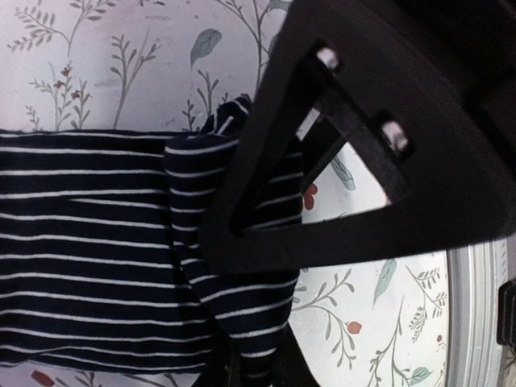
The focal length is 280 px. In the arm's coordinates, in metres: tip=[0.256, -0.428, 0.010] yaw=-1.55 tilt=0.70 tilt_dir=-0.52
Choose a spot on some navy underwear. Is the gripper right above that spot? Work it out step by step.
Navy underwear: at (89, 243)
Going straight down, the gripper lands at: (245, 319)
Gap right in the picture ≈ -0.059 m
Gap up in the picture ≈ 0.031 m
Picture right, in the arm's axes = (cos(yaw), sin(yaw)) = (cos(-1.55), sin(-1.55)) = (0.021, -1.000)
Picture up, in the arm's axes = (-sin(yaw), cos(yaw)) = (1.000, 0.021)
Move = gap right × picture right + gap up × picture up = -0.059 × (0.021, -1.000) + 0.031 × (1.000, 0.021) = (0.030, 0.060) m
New position = tip + move = (0.256, -0.428) + (0.030, 0.060) = (0.286, -0.368) m
Length of the move = √(0.030² + 0.060²) = 0.067 m
Lined up (within 0.02 m)? 0.067 ≥ 0.02, so no
